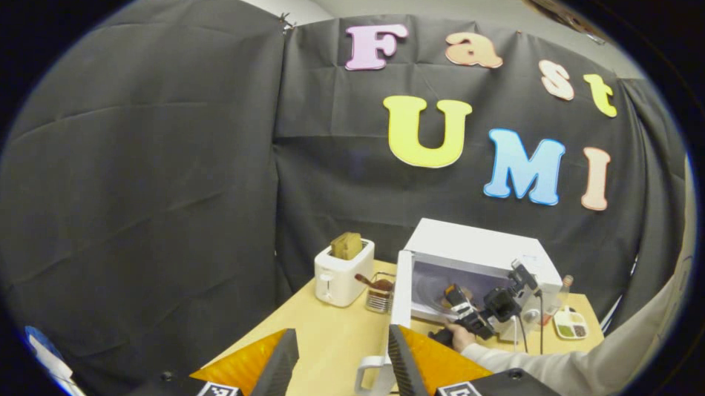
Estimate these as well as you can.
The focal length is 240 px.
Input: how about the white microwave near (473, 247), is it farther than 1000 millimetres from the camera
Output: Nope.
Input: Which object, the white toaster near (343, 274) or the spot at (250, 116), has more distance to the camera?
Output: The spot at (250, 116).
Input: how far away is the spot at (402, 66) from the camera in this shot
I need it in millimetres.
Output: Around 861 millimetres.
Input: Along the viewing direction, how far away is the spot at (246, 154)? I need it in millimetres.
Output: Around 881 millimetres.
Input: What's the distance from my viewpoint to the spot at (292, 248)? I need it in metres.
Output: Around 1.118 metres.
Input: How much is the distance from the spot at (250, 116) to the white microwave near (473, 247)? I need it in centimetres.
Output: Around 97.0 centimetres.
